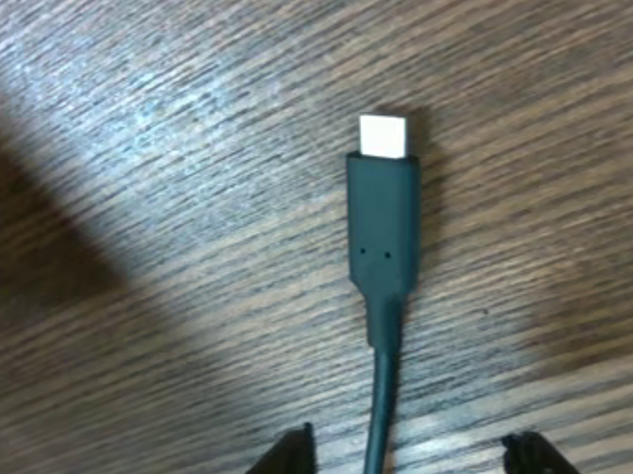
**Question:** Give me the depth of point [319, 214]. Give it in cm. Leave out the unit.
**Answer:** 10.7

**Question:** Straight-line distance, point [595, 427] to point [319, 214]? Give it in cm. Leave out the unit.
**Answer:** 6.4

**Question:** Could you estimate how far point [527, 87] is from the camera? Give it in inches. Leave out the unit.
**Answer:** 3.5

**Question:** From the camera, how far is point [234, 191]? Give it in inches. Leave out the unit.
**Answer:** 4.4

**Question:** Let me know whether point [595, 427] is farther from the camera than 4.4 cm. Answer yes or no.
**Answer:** Yes

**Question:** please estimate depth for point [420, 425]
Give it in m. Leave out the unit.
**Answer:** 0.115

